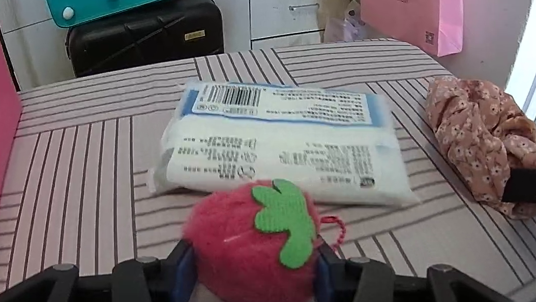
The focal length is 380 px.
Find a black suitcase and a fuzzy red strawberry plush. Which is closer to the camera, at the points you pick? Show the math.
Black suitcase: pixel (145, 31), depth ~ 72.9 cm
Fuzzy red strawberry plush: pixel (255, 242), depth ~ 11.7 cm
Depths: 11.7 < 72.9
Answer: fuzzy red strawberry plush
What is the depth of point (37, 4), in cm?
78.7
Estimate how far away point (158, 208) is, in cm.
18.9
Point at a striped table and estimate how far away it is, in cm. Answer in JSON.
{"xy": [69, 166], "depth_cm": 21.3}
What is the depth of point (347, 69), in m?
0.300
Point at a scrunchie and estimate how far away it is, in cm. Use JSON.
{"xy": [481, 141], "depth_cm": 17.9}
